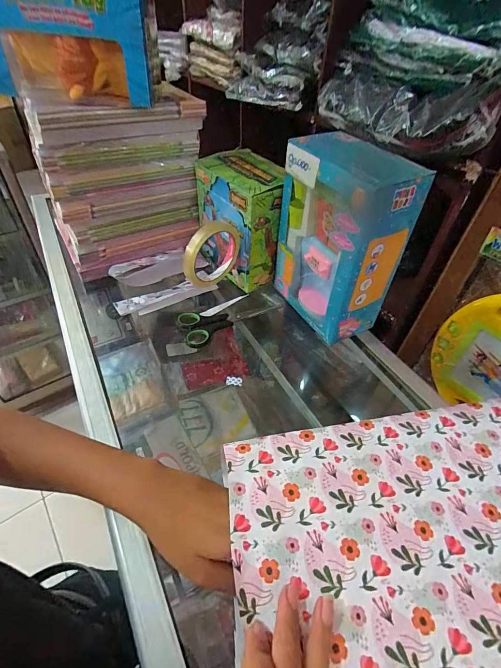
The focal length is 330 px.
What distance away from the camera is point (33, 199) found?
2.314 ft

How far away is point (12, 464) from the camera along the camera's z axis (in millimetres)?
290

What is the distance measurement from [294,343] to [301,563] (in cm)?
81.1

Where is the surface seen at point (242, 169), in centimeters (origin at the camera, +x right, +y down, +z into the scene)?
(-1.1, -22.9, 46.2)

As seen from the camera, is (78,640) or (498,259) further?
(498,259)

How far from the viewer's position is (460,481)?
0.885 feet

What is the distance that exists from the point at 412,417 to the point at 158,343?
535 mm

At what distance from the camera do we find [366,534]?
0.787 feet

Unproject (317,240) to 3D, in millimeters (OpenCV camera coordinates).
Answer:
(87, -121, 429)

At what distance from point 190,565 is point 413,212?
38.1cm

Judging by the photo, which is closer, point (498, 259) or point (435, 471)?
point (435, 471)

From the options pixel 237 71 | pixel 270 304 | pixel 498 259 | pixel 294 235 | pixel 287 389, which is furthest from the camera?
pixel 270 304

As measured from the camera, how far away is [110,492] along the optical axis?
0.268 m

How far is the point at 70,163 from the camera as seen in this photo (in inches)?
16.47

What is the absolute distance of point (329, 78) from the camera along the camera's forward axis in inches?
24.22

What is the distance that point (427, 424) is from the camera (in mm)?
306

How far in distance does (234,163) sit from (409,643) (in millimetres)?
524

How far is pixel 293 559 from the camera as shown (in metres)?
0.229

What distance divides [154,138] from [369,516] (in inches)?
19.70

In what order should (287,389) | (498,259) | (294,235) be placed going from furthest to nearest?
1. (287,389)
2. (498,259)
3. (294,235)

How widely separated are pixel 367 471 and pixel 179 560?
0.161 m

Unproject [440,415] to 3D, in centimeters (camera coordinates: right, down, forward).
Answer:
(18.1, 7.8, 31.6)
